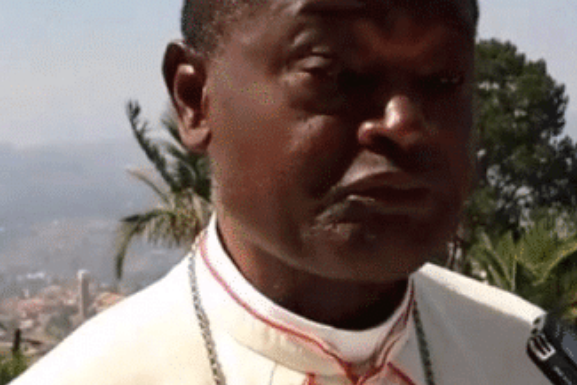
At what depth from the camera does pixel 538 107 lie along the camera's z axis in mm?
64869

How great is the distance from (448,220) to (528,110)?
210 feet

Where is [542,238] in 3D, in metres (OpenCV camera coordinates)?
(3.52, 0.64, 19.90)

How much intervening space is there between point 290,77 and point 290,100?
0.10 feet

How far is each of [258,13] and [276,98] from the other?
124mm

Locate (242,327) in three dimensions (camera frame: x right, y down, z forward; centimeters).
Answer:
(-7, 20, 212)

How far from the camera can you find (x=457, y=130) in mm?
1971

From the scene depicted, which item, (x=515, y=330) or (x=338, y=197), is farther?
(x=515, y=330)

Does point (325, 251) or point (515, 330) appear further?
point (515, 330)

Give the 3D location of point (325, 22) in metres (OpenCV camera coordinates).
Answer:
(0.05, -0.22, 1.90)

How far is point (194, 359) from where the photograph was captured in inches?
83.6

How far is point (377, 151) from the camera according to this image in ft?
6.14

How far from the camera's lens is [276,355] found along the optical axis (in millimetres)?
2110

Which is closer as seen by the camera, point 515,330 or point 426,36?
point 426,36

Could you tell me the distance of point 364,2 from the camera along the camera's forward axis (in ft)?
6.20

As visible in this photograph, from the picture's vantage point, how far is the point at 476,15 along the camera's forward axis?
2.10 m

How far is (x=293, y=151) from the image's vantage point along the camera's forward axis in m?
1.90

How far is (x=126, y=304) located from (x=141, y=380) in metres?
0.21

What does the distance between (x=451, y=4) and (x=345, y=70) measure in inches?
7.8

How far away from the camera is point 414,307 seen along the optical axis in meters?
2.32

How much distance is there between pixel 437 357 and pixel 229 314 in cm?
38
